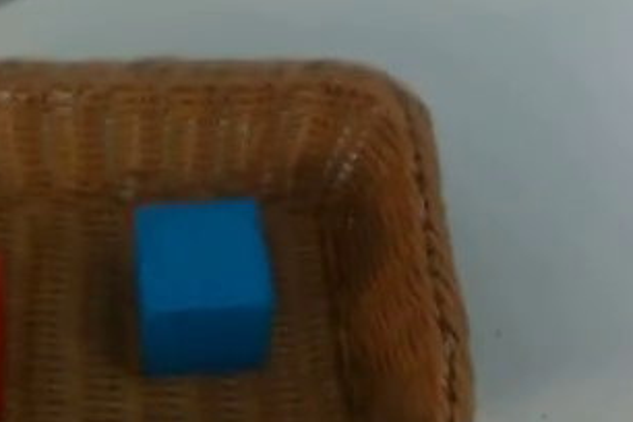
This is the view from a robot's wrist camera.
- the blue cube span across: 5.1 cm
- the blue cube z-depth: 48.4 cm
